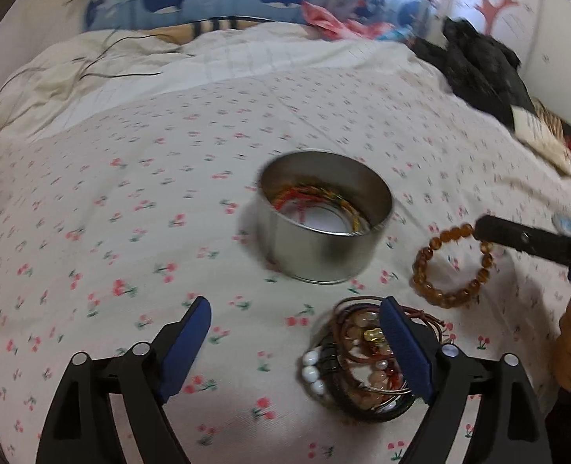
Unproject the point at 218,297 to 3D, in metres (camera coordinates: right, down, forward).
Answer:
(-0.045, 0.043, 0.153)

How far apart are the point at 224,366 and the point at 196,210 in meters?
0.126

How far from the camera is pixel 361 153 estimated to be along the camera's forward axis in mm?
269

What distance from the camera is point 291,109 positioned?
0.339 metres

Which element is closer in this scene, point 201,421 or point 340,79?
point 201,421

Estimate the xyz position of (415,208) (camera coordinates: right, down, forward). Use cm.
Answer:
(13.0, -2.4, 21.8)

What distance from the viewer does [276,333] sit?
14.3 cm

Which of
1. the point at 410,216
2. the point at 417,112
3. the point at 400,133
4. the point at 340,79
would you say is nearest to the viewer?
the point at 410,216

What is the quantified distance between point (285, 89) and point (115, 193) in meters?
0.332

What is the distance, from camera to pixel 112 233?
0.170 metres

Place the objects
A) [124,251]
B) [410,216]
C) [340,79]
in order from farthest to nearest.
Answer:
[340,79]
[410,216]
[124,251]

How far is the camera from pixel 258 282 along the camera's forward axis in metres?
0.163

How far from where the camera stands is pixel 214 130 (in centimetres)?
28.9

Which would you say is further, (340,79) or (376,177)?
(340,79)

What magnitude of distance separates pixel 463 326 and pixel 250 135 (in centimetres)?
30.2

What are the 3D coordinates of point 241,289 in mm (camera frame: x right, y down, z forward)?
(-29, 38, 158)

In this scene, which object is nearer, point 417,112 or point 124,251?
point 124,251

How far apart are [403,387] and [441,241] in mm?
129

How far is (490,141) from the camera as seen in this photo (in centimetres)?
36.4

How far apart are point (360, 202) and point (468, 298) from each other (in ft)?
0.410

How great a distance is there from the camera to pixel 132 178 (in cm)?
21.6

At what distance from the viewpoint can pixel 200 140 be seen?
27.1 cm

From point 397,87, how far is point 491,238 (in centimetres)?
49.2
